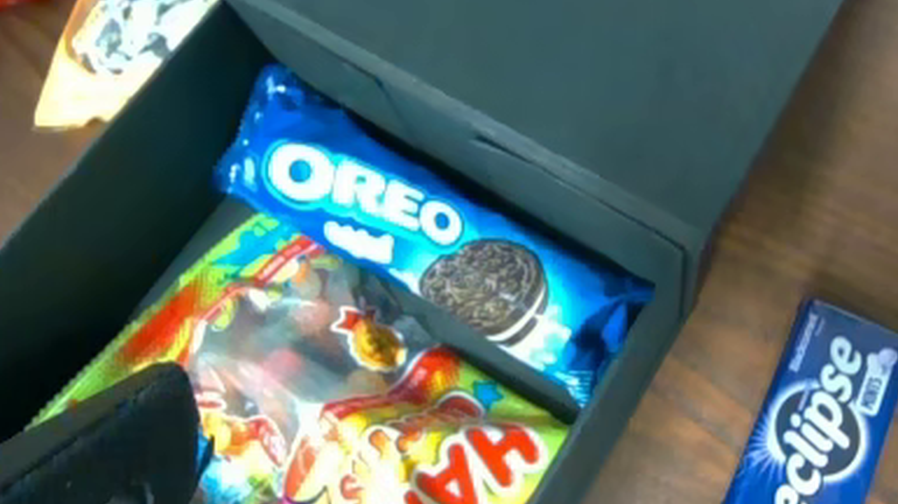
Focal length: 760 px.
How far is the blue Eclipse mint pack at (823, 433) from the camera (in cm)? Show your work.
Actual size: about 3.8 cm
Opposite edges: (760, 408), (877, 455)
Size in pixels = sqrt((877 - 760)^2 + (455 - 408)^2) = 126 px
Depth = focal length * actual size / size in pixels = 760 * 3.8 / 126 = 22.9 cm
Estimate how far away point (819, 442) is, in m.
0.242
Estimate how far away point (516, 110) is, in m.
0.240
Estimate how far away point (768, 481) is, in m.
0.239
